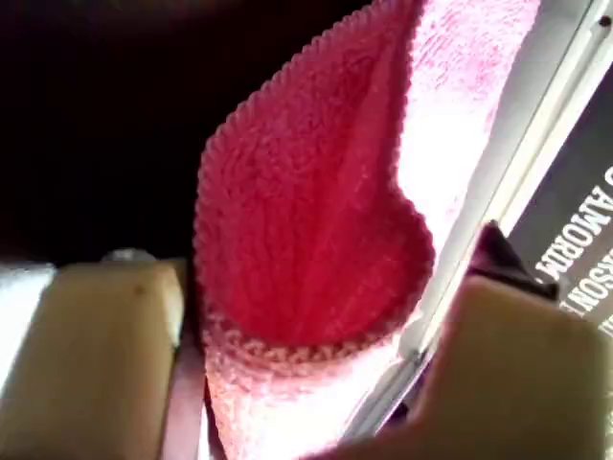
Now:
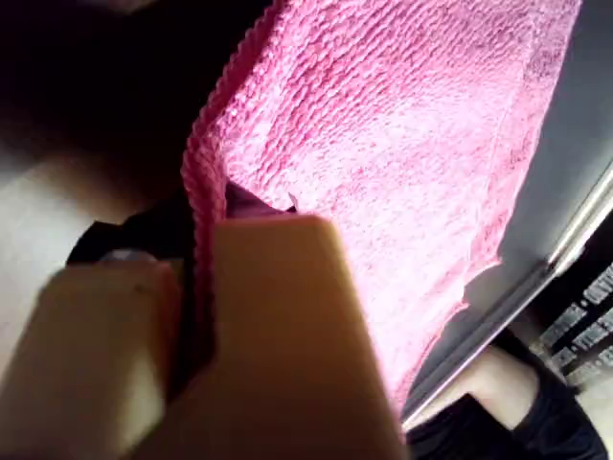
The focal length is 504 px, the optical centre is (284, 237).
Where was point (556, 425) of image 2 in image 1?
out of view
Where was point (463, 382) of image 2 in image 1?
out of view
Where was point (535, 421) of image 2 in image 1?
out of view
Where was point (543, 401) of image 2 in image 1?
out of view
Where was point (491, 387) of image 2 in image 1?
out of view
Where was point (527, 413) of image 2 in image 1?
out of view
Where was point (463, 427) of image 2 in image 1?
out of view
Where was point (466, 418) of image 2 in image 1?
out of view
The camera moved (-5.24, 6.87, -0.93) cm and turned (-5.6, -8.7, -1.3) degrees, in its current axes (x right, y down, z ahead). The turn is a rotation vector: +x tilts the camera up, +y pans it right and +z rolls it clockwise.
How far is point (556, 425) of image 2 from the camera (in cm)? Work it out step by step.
Match in image 1: out of view, so can't triangulate
Depth by eye ≈ 86.7 cm
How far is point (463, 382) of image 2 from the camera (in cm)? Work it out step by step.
Match in image 1: out of view, so can't triangulate
Depth by eye ≈ 85.2 cm
